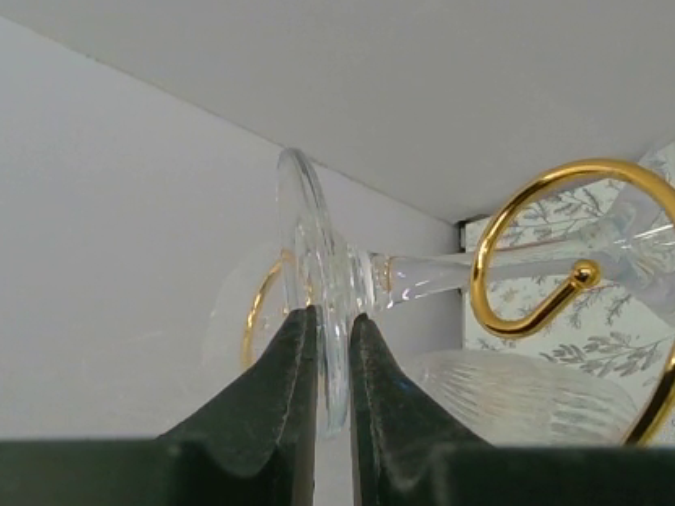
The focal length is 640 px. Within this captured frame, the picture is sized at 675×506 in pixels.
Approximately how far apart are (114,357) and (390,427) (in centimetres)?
35.7

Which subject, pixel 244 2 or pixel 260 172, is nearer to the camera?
pixel 244 2

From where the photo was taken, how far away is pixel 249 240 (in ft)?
1.61

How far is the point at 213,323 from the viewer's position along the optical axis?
1.493 ft

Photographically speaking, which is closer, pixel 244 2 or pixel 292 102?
pixel 244 2

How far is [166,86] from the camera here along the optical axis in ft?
1.53

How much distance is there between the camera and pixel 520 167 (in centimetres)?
53.5

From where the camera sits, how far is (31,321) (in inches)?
14.86

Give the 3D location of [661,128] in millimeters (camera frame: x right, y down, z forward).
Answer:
(242, -93, 471)

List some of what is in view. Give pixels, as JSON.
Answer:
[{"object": "wine glass", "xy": [317, 231]}]

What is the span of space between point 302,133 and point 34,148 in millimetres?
200

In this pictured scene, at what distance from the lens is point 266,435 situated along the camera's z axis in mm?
79

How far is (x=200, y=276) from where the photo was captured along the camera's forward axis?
456 millimetres

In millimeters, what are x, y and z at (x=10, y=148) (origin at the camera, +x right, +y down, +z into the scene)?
(-201, -64, 391)

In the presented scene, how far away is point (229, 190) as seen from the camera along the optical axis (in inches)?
19.28

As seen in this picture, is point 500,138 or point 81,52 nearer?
point 81,52

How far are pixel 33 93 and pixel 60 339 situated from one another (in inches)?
6.27

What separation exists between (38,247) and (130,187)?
7.6 centimetres
